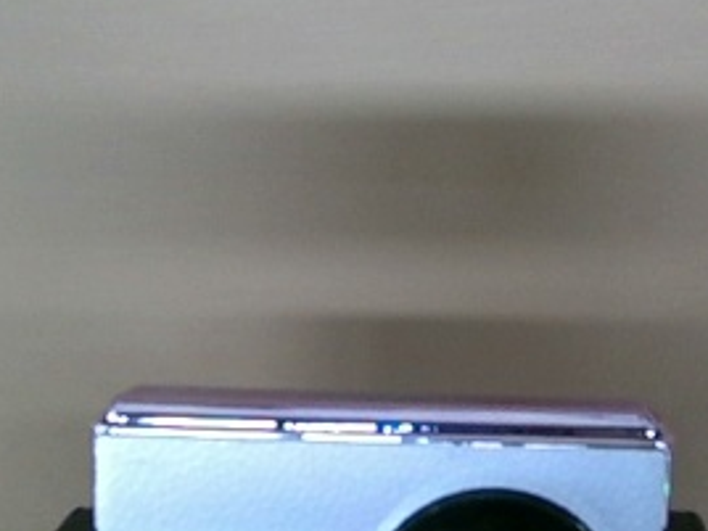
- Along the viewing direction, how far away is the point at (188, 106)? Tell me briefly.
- The camera is 22.0 centimetres from the point at (188, 106).
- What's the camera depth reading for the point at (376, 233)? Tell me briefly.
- Looks like 22.2 centimetres.
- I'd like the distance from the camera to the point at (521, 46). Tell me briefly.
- 20.9 centimetres or so.
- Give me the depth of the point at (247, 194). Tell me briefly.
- About 22.3 centimetres.
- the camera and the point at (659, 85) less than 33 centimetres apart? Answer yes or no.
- yes
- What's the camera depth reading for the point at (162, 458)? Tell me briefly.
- Roughly 13.4 centimetres from the viewpoint.
